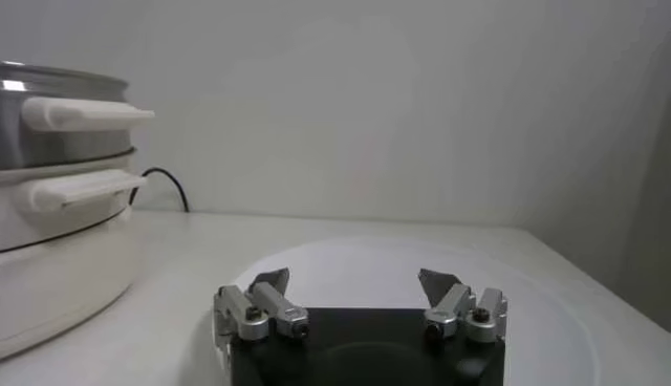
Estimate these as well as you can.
Question: i need the depth for the steamer at (x=52, y=115)
Answer: Approximately 24.9 centimeters.

Question: depth from camera for the bare plate at (x=397, y=257)
Answer: The bare plate at (x=397, y=257) sits about 44.4 centimeters away.

Question: Let me check the distance from the bare plate at (x=397, y=257) to the steamer at (x=52, y=115).
Answer: The distance is about 37.2 centimeters.

Question: Which of the spot at pixel (x=365, y=240) and the spot at pixel (x=440, y=236) is at the front, depth-wise?
Answer: The spot at pixel (x=365, y=240).

Question: Tell me if the spot at pixel (x=175, y=251) is farther away than the spot at pixel (x=297, y=230). Write 1 for yes and 0 for no.
Answer: 0

Question: Looking at this photo, what's the depth of the spot at pixel (x=634, y=228)?
Answer: It's about 63.1 centimeters away.

Question: Guess how far the spot at pixel (x=317, y=270) is from the lens.
Answer: Roughly 41.4 centimeters from the viewpoint.

Question: Distance of the spot at pixel (x=24, y=352) from the lens?
Answer: Estimated at 27.9 centimeters.

